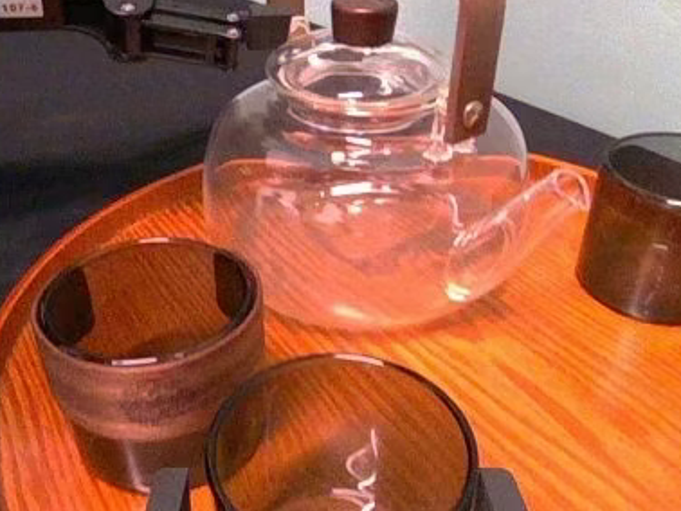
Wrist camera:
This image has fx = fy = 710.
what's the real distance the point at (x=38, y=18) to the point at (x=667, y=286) approximately 11.3 in
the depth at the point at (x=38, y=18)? approximately 11.6 in
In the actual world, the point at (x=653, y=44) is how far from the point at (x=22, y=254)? approximately 15.5 in
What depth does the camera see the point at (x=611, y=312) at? approximately 12.4 in
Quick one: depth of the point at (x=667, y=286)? approximately 11.8 in
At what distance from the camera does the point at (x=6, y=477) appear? approximately 9.0 in
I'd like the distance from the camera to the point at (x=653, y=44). approximately 17.9 in
